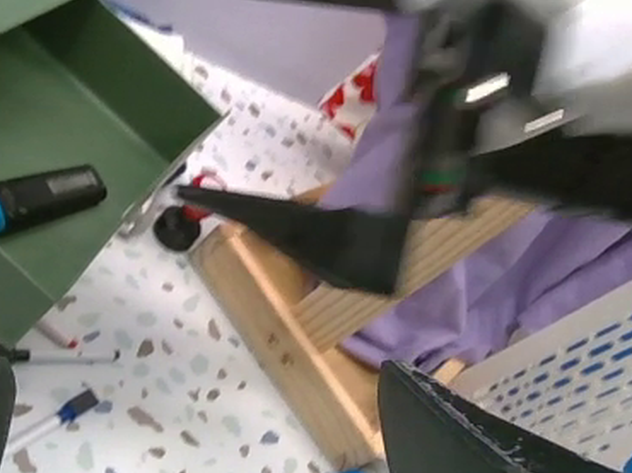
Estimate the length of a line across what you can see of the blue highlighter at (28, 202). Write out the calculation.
Physical size ≈ 2.6 cm
Opposite edges: (22, 177), (34, 225)
Size in the image = sqrt((34 - 22)^2 + (225 - 177)^2) = 49 px
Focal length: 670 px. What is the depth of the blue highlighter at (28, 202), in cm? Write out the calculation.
Distance = focal length * physical size / size in the image = 670 * 2.6 / 49 = 35.6 cm
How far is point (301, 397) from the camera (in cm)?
57.7
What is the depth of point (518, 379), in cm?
62.1
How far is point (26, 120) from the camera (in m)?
0.39
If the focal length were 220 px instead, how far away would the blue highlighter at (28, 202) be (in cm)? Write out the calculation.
Distance = focal length * physical size / size in the image = 220 * 2.6 / 49 = 11.7 cm
